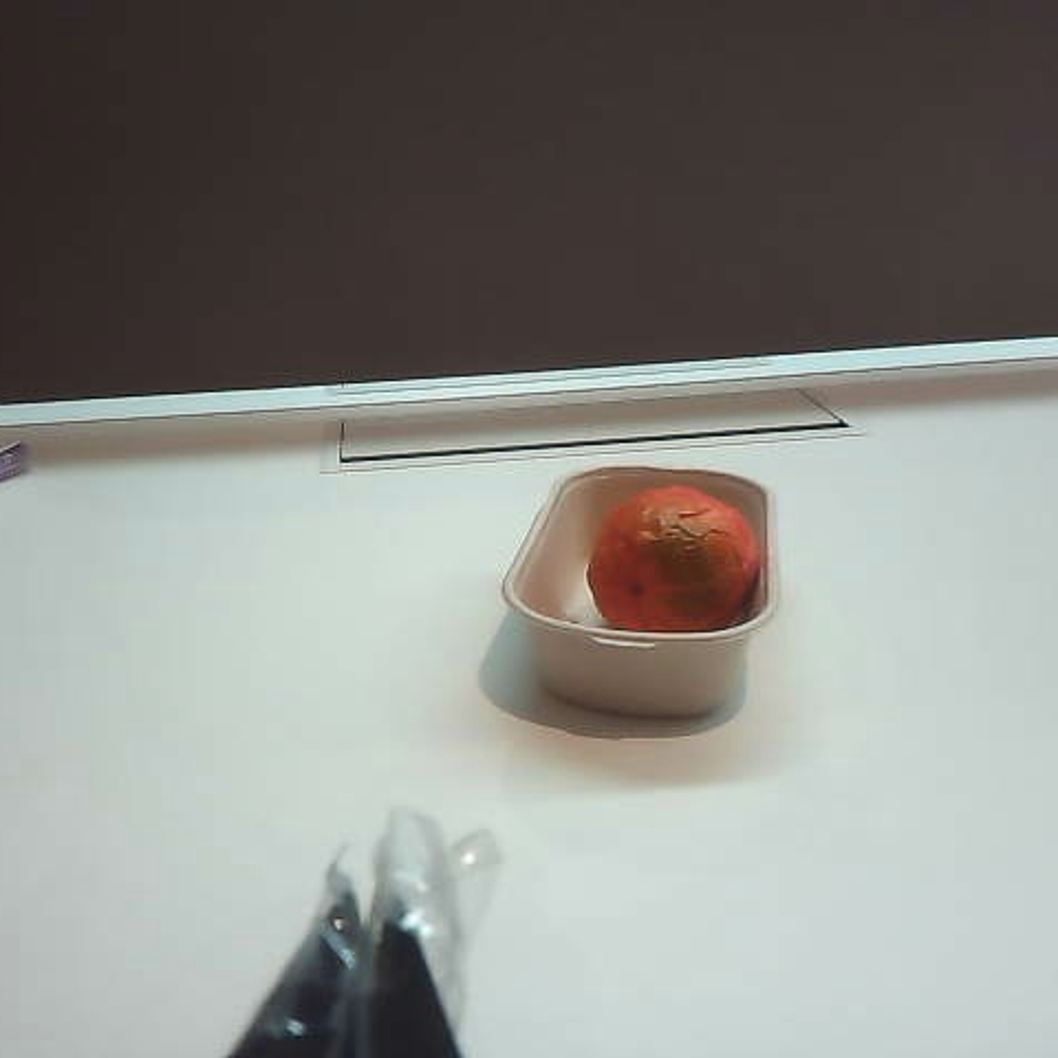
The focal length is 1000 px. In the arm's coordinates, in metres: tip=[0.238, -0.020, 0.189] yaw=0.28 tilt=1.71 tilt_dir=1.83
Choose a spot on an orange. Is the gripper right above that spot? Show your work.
Orange: at (675, 558)
Going straight down, the gripper lands: below the picture
Gap right in the picture ~ 0.092 m
Gap up in the picture ~ 0.314 m
Picture right, in the arm's axes = (cos(yaw), sin(yaw)) = (cos(0.28), sin(0.28)) = (0.961, 0.276)
Picture up, in the arm's axes = (-sin(yaw), cos(yaw)) = (-0.276, 0.961)
Move = gap right * picture right + gap up * picture up = 0.092 * (0.961, 0.276) + 0.314 * (-0.276, 0.961) = (0.002, 0.327) m
New position = tip + move = (0.238, -0.020) + (0.002, 0.327) = (0.240, 0.307) m
Distance to move = sqrt(0.002**2 + 0.327**2) = 0.327 m
Lined up (within 0.02 m)? 0.327 >= 0.02, so no
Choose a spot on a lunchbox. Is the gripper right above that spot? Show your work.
Lunchbox: at (642, 657)
Going straight down, the gripper lands: below the picture
Gap right in the picture ~ 0.071 m
Gap up in the picture ~ 0.267 m
Picture right, in the arm's axes = (cos(yaw), sin(yaw)) = (cos(0.28), sin(0.28)) = (0.961, 0.276)
Picture up, in the arm's axes = (-sin(yaw), cos(yaw)) = (-0.276, 0.961)
Move = gap right * picture right + gap up * picture up = 0.071 * (0.961, 0.276) + 0.267 * (-0.276, 0.961) = (-0.005, 0.276) m
New position = tip + move = (0.238, -0.020) + (-0.005, 0.276) = (0.233, 0.256) m
Distance to move = sqrt((-0.005)**2 + 0.276**2) = 0.276 m
Lined up (within 0.02 m)? 0.276 >= 0.02, so no
